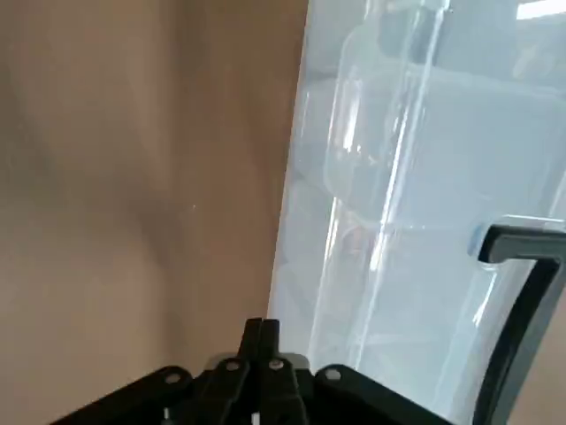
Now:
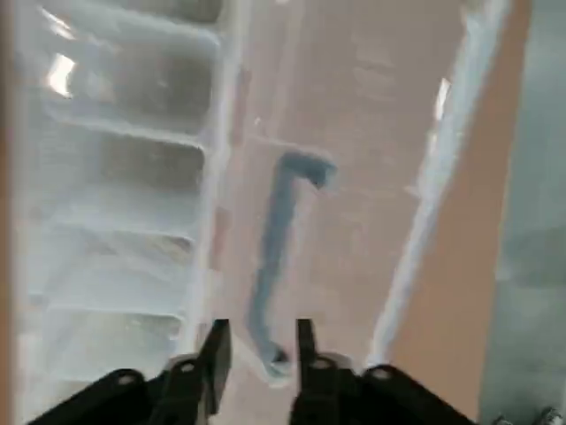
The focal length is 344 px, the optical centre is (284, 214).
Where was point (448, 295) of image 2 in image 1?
out of view
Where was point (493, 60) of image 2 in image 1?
out of view
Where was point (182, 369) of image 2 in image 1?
on the gripper
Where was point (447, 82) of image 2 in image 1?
out of view
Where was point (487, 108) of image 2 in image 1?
out of view
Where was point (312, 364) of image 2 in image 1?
on the gripper
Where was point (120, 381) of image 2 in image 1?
on the gripper
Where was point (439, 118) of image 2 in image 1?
out of view
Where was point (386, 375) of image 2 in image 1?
on the gripper
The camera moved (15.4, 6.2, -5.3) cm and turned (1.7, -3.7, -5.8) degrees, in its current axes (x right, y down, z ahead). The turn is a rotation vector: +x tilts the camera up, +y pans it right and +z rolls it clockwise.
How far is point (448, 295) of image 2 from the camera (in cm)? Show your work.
Same point in image 1: out of view, so can't triangulate
Depth ≈ 37.3 cm
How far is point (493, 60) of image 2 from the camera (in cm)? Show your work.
Same point in image 1: out of view, so can't triangulate
Depth ≈ 29.6 cm
